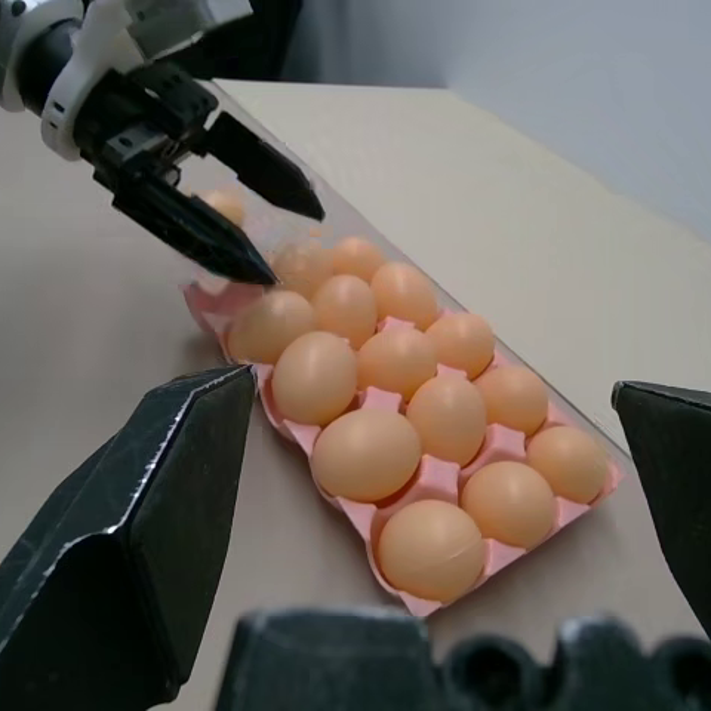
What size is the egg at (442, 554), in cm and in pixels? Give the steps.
Physical size ≈ 4.1 cm
Endpoints: (383, 530), (482, 570)
Size in the image = sqrt((482 - 383)^2 + (570 - 530)^2) = 107 px
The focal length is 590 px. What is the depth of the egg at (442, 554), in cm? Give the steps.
Depth = focal length * physical size / size in the image = 590 * 4.1 / 107 = 22.6 cm
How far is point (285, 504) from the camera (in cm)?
27.0
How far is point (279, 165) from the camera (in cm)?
34.1
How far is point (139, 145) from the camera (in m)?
0.253
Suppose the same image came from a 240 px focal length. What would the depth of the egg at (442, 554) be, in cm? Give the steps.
Depth = focal length * physical size / size in the image = 240 * 4.1 / 107 = 9.2 cm
